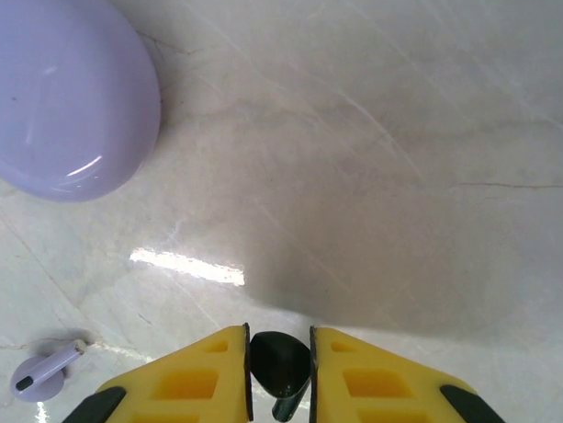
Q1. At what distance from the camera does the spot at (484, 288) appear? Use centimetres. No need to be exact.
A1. 9 centimetres

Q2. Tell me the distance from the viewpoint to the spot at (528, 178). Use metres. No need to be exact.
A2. 0.08 metres

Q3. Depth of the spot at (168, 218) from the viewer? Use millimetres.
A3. 100 millimetres

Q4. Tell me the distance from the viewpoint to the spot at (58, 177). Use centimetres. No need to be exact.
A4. 8 centimetres

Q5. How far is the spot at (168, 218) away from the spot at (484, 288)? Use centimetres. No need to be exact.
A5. 8 centimetres

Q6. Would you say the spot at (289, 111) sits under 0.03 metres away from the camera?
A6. no

